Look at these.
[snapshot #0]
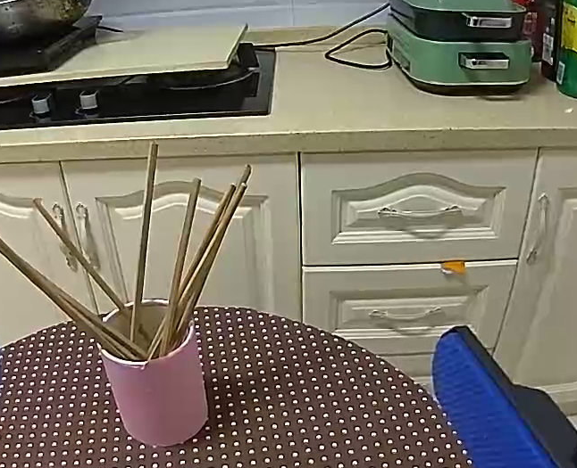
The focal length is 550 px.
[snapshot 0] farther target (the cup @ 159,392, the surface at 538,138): the surface at 538,138
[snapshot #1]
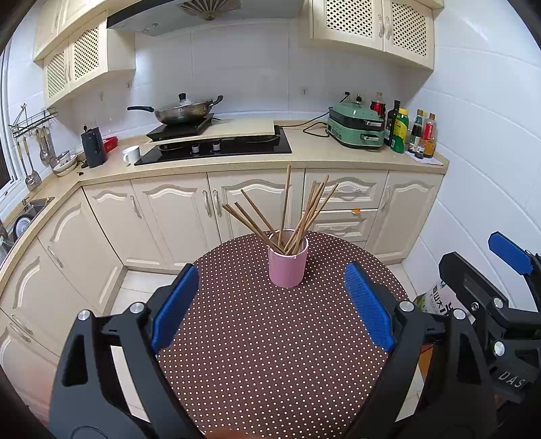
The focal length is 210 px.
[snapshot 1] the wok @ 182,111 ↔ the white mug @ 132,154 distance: 329 mm
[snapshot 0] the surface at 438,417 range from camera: 476 mm
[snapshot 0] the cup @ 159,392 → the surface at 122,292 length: 646 mm
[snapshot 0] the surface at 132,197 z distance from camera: 907 mm
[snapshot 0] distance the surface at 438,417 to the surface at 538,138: 548 mm
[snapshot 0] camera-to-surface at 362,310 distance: 1026 mm
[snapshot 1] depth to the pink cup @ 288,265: 402 mm
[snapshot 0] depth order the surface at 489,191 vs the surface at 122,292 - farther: the surface at 122,292
